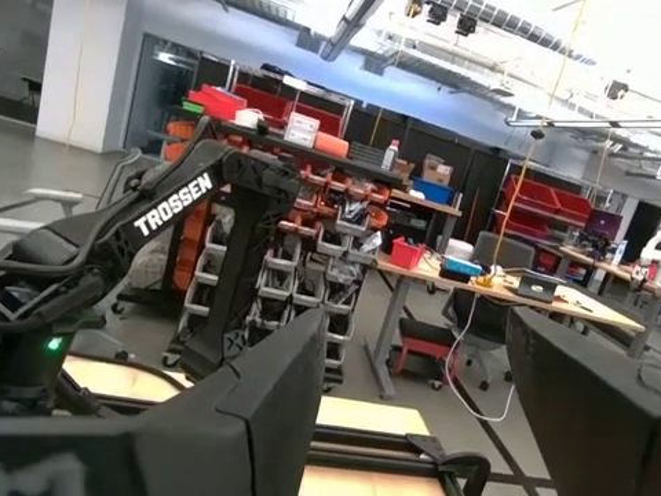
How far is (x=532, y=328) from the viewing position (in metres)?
0.087

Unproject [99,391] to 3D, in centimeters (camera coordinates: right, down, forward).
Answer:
(-34.2, 21.5, 69.2)

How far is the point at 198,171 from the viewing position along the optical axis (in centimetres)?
47.7

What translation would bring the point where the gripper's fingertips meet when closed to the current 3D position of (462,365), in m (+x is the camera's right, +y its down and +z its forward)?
(0.905, 0.809, 2.938)

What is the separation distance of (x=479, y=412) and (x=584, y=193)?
362.0cm

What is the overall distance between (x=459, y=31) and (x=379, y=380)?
354.4 cm

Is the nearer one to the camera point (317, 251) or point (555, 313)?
point (317, 251)

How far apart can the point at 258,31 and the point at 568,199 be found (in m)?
3.993

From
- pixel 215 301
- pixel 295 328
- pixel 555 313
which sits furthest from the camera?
pixel 555 313

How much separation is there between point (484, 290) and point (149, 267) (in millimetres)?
1915

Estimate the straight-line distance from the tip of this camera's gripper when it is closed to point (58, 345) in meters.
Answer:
0.396

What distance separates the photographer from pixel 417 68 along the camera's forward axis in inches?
200.25

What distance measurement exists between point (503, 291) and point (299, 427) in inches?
101.59

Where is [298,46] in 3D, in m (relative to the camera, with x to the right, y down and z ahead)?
(-0.364, -2.328, 5.189)

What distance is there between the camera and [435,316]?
142.82 inches

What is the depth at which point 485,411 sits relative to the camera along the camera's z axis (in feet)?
8.733

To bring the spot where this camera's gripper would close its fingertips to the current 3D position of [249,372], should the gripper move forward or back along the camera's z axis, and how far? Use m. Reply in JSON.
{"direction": "back", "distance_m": 0.035}

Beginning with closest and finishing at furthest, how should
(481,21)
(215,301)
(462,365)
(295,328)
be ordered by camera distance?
(295,328) → (215,301) → (462,365) → (481,21)

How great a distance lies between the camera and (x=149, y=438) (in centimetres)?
3.9

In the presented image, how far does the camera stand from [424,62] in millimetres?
5016

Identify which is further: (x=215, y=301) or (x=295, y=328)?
(x=215, y=301)

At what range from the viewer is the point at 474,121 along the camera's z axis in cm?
516.4

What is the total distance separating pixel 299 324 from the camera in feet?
0.310

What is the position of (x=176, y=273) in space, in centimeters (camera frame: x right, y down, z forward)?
(-88.4, 14.9, 267.2)

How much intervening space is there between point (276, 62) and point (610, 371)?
5604 millimetres

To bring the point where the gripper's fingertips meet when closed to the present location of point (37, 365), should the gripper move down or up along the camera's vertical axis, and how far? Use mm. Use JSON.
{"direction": "down", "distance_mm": 80}
